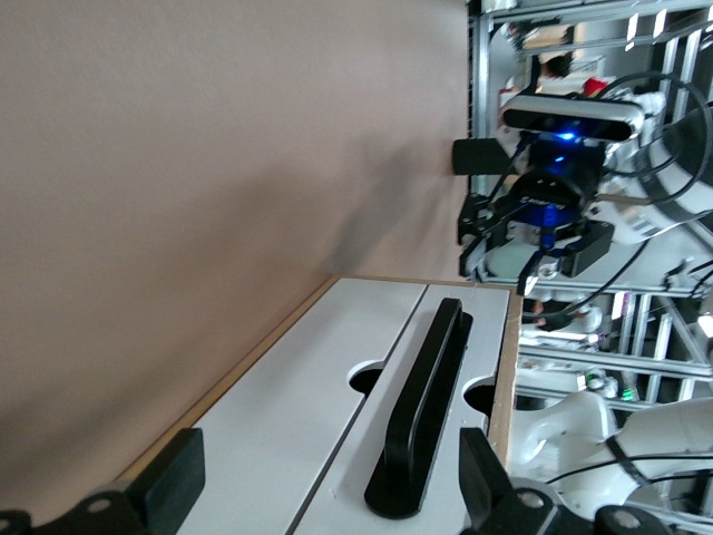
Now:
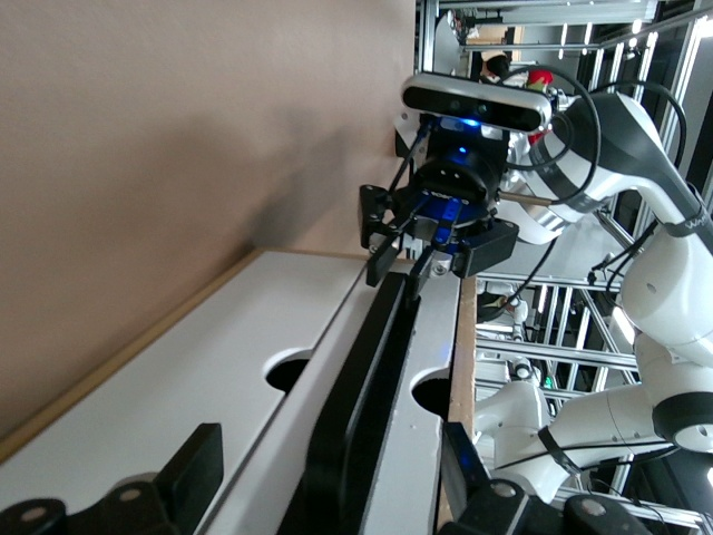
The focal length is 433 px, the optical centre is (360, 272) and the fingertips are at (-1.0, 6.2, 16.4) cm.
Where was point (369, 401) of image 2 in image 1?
[429, 401]
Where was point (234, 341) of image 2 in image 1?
[322, 355]
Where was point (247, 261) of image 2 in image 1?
[327, 287]
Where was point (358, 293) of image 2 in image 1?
[420, 314]
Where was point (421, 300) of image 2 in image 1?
[473, 320]
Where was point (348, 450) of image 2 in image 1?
[414, 433]
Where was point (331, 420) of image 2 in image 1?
[402, 411]
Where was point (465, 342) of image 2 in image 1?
[509, 355]
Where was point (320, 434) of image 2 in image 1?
[395, 420]
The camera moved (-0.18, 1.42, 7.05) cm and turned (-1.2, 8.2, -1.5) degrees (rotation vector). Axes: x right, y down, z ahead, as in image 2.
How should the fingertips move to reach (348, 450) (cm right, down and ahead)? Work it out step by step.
Match in image 1: (414, 433)
Lens distortion: small
With the camera's turn undone = (414, 433) rotated by (1.2, -8.2, 1.5) degrees = (348, 422)
Parallax in y = 422 - 450 = -28 px
Pixels from centre = 422 - 272 = 150 px
Depth = (focal length * move down - pixels from centre * move ahead) / parallax = (433 * 1.42 - 150 * 7.05) / (-28) = (614.86 - 1057.5) / (-28) = -442.64 / (-28) = 15.8 cm
Right of the camera = (x - centre x) * depth / focal length = (348 - 360) * 15.8 / 433 = -0.4 cm
Down from the camera = (y - centre y) * depth / focal length = (450 - 272) * 15.8 / 433 = 6.5 cm
Offset = (right, down, depth) - fingertips = (-0.4, 6.5, 15.8) - (-1.0, 6.2, 16.4) = (0.6, 0.3, -0.6) cm
Is that point where the fingertips would close? yes
